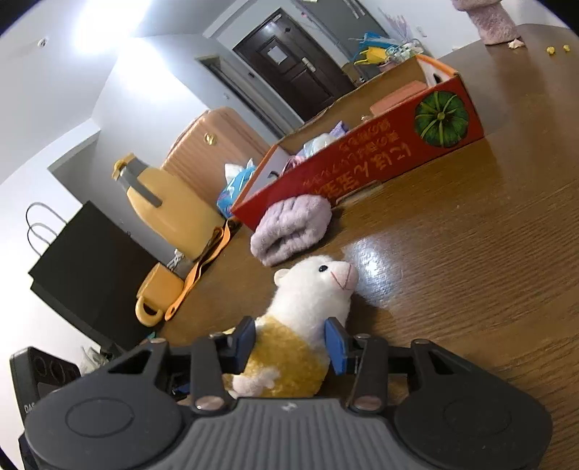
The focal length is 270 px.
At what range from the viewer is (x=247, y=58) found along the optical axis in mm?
3651

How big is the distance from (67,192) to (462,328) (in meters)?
3.362

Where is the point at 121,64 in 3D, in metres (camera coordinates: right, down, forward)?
(-1.981, -2.309, 2.026)

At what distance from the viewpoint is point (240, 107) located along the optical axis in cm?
299.4

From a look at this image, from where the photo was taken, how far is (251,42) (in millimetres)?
3433

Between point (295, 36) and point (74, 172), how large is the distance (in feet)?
13.943

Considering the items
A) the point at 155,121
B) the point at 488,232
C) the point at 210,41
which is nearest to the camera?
the point at 488,232

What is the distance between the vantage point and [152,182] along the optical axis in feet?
1.779

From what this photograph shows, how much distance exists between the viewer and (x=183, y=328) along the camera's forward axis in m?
0.413

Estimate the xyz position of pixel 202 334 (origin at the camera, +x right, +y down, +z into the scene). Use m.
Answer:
(-0.121, 0.102, 0.346)

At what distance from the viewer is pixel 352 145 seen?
245 mm

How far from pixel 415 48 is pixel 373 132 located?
1929 millimetres

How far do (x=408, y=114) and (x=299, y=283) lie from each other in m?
0.187

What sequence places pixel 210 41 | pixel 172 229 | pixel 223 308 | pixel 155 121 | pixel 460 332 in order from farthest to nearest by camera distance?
pixel 210 41, pixel 155 121, pixel 172 229, pixel 223 308, pixel 460 332

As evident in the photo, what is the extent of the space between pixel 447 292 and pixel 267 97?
4578 mm

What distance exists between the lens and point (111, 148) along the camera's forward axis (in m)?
2.868

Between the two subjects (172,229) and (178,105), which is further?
(178,105)

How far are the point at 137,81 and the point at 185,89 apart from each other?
685 millimetres

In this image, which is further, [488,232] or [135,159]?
[135,159]

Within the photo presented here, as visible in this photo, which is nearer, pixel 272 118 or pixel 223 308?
pixel 223 308

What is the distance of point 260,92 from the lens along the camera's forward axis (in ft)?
11.999

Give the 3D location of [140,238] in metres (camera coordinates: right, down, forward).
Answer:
(-2.481, -0.376, 3.967)

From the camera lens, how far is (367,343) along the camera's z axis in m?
0.092
